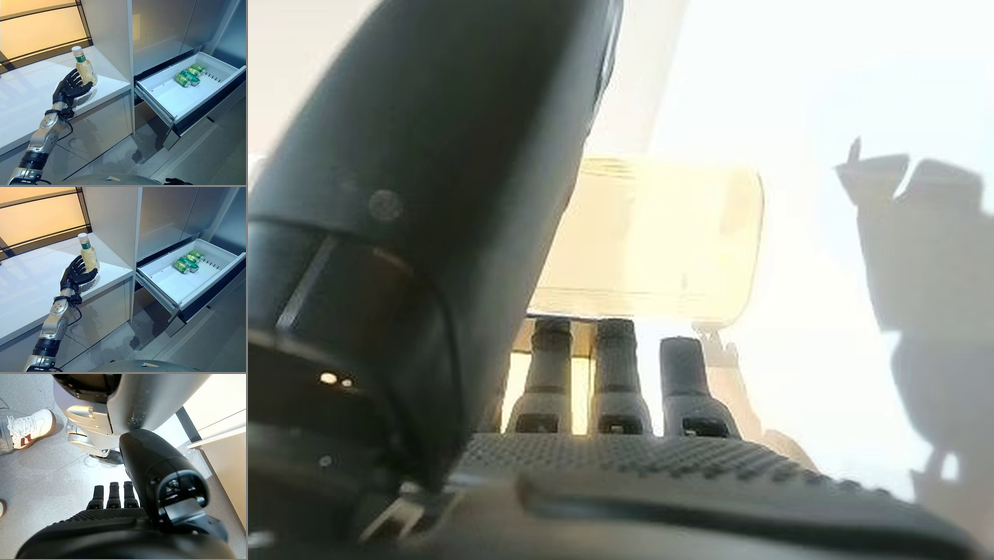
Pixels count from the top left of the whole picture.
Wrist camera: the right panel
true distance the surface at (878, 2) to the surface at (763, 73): 2.6 inches
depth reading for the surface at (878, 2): 5.8 inches
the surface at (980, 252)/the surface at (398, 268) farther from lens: the surface at (980, 252)
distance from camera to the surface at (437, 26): 2.4 inches
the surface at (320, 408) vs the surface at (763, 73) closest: the surface at (320, 408)
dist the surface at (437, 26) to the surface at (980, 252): 4.0 inches
